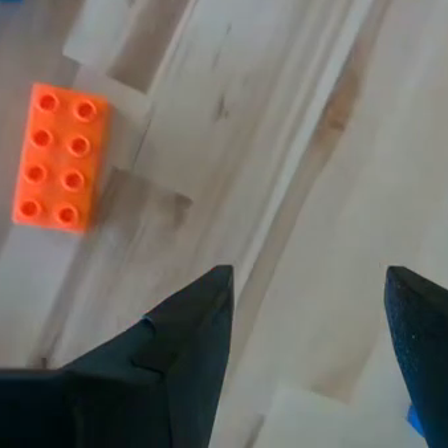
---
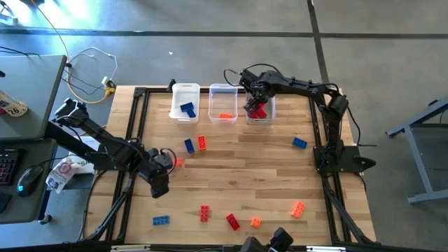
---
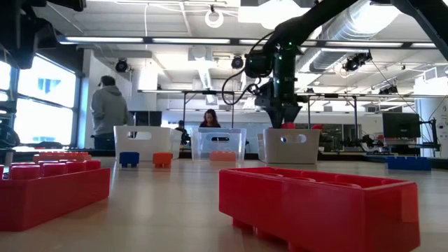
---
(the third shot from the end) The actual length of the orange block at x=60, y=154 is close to 6.5 centimeters.
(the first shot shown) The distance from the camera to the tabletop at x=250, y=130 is 23.1 centimeters.
